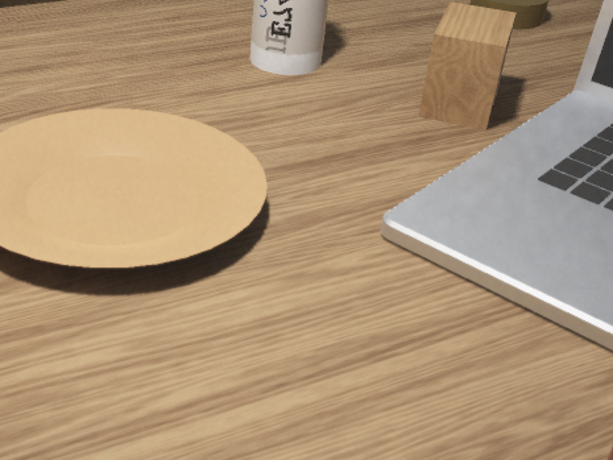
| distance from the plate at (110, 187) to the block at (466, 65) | 23.2 cm |
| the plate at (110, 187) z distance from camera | 48.7 cm |
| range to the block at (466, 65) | 57.7 cm |
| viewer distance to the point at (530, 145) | 55.6 cm |
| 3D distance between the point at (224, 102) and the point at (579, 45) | 29.8 cm |
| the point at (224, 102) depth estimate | 59.5 cm |
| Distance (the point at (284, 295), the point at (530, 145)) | 20.4 cm |
